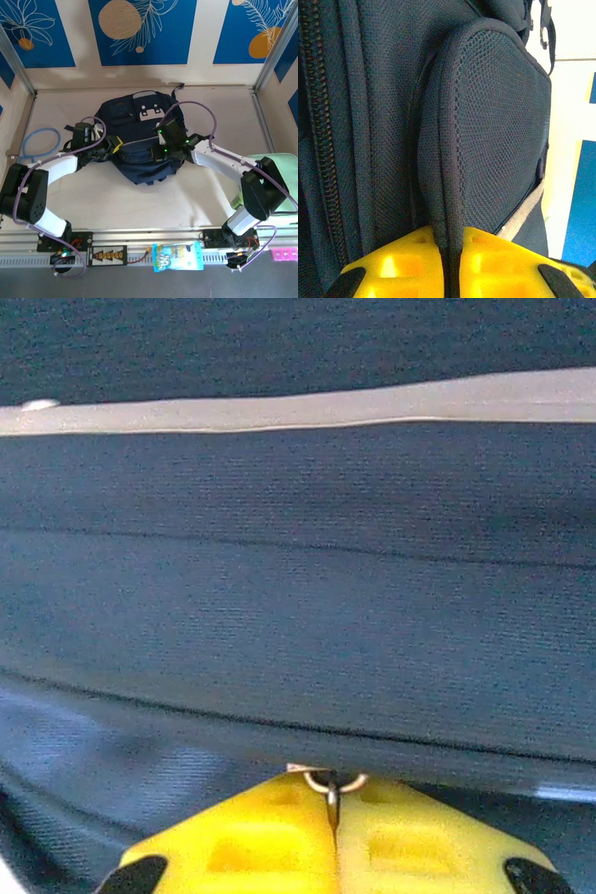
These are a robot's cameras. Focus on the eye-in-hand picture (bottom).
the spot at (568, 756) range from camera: 2.9 in
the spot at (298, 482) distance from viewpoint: 3.9 in
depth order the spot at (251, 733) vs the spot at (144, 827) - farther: the spot at (144, 827)
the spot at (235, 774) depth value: 4.0 in
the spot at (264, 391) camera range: 4.6 in
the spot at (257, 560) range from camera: 3.9 in
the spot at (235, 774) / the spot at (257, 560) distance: 1.6 in
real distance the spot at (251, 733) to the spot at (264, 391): 2.9 in
